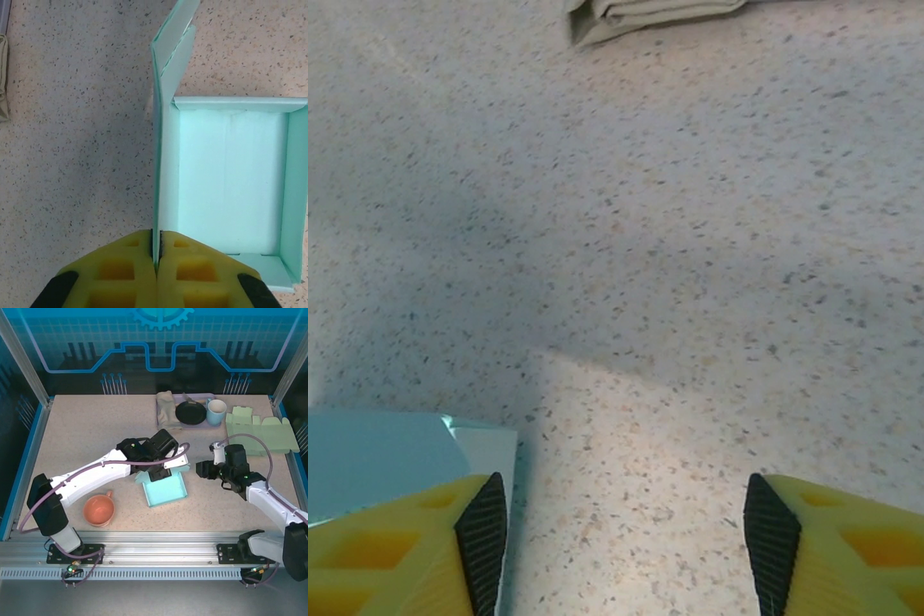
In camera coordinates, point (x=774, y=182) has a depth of 9.0 inches.
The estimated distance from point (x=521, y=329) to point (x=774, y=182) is 5.4 inches.
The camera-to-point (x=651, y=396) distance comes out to 8.4 inches.
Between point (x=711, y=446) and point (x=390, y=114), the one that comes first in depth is point (x=711, y=446).
